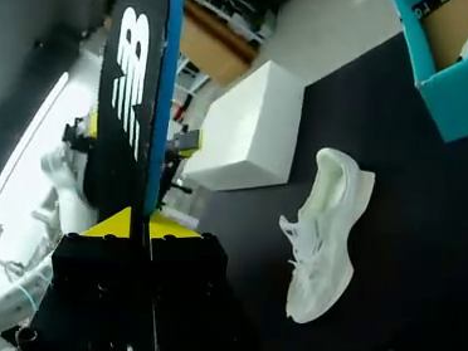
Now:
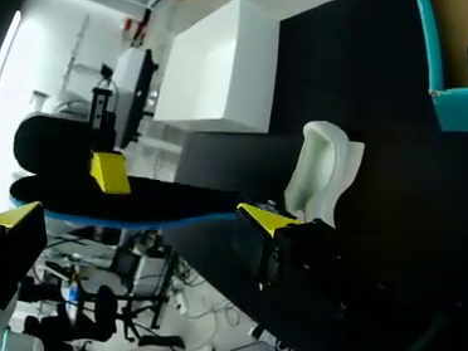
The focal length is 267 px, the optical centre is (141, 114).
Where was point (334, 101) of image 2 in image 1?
[348, 144]
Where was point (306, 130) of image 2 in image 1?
[319, 157]
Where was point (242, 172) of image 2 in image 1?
[259, 221]
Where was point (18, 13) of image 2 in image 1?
[66, 74]
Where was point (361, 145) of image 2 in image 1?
[372, 174]
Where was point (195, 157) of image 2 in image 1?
[216, 214]
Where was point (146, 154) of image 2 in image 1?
hidden
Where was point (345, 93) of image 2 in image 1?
[358, 136]
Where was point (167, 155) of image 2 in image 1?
hidden
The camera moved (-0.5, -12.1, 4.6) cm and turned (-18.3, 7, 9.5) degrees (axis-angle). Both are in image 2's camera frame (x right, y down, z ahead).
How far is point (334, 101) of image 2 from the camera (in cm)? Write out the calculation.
Match in image 1: (348, 144)
Lens distortion: too large to triangulate
Depth ≈ 41.2 cm
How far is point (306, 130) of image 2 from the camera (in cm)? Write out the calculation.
Match in image 1: (319, 157)
Lens distortion: too large to triangulate
Depth ≈ 34.9 cm
